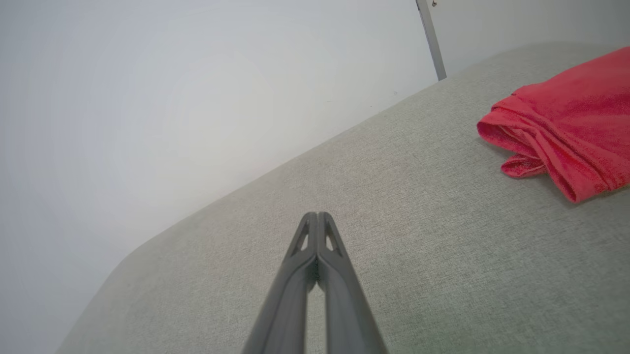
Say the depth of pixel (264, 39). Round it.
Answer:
0.53 meters.
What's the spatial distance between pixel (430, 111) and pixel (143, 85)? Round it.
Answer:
0.63 meters.
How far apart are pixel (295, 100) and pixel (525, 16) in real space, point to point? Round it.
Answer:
0.57 meters.
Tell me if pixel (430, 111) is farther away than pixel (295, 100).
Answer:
No.
